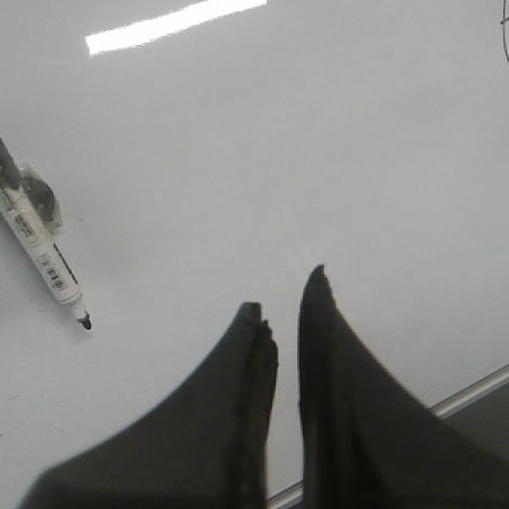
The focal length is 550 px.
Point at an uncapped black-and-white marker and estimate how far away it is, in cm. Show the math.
Location: (28, 230)
Opposite edges: (12, 230), (57, 199)
Span in pixels = sqrt((57 - 12)**2 + (230 - 199)**2) = 55 px
Physical span ~ 3.0 cm
Depth = focal length * physical span / span in pixels = 550 * 3.0 / 55 = 30.0 cm
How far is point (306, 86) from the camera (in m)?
0.364
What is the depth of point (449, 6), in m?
0.388
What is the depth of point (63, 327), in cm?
34.5
